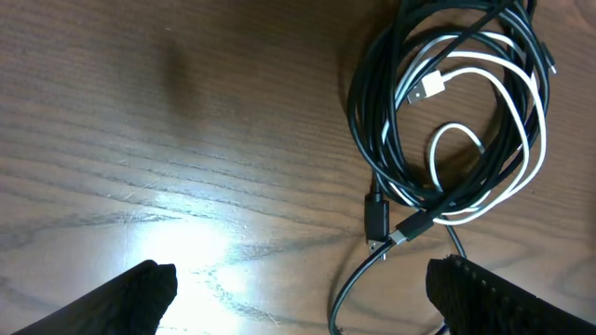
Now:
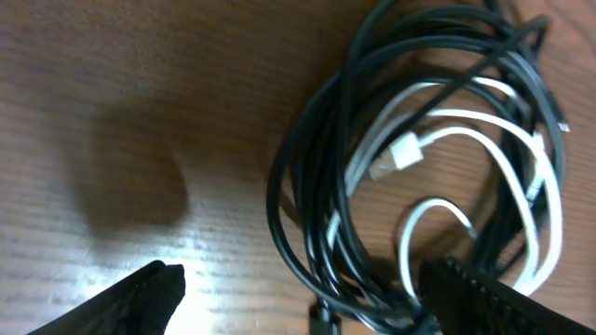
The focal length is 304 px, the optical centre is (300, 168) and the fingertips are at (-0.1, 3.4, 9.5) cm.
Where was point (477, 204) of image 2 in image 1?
[485, 129]
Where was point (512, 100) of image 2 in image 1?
[513, 49]
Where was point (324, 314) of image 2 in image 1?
[376, 198]
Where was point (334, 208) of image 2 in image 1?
[386, 118]
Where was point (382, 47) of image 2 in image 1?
[420, 7]
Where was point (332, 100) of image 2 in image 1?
[386, 43]
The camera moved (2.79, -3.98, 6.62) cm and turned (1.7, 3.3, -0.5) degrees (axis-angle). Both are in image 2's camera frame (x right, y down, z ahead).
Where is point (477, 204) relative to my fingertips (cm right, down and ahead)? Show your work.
Same point in image 1: (485, 129)
Lens distortion: small
Without the rotation = (485, 129) rotated by (-1.7, -3.3, 0.5) degrees = (462, 141)
Disparity in y = 141 - 204 = -63 px
Pixels from centre = 141 - 168 = -27 px
Depth = (focal length * move down - pixels from centre * move ahead) / disparity = (304 * (-3.98) - (-27) * 6.62) / (-63) = (-1209.92 - (-178.74)) / (-63) = -1031.18 / (-63) = 16.4 cm
Right of the camera = (x - centre x) * depth / focal length = (477 - 300) * 16.4 / 304 = 9.5 cm
Down from the camera = (y - centre y) * depth / focal length = (204 - 168) * 16.4 / 304 = 1.9 cm
Offset = (right, down, depth) - fingertips = (9.5, 1.9, 16.4) - (-0.1, 3.4, 9.5) = (9.6, -1.5, 6.9) cm
Is that point where the fingertips would close? no
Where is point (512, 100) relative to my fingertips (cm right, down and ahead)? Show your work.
Same point in image 1: (513, 49)
Lens distortion: small
Without the rotation = (513, 49) rotated by (-1.7, -3.3, 0.5) degrees = (487, 65)
Disparity in y = 65 - 100 = -35 px
Pixels from centre = 65 - 168 = -103 px
Depth = (focal length * move down - pixels from centre * move ahead) / disparity = (304 * (-3.98) - (-103) * 6.62) / (-35) = (-1209.92 - (-681.86)) / (-35) = -528.06 / (-35) = 15.1 cm
Right of the camera ≈ 10.7 cm
Down from the camera ≈ -3.4 cm
Offset = (right, down, depth) - fingertips = (10.7, -3.4, 15.1) - (-0.1, 3.4, 9.5) = (10.8, -6.8, 5.6) cm
Is that point where the fingertips would close? no
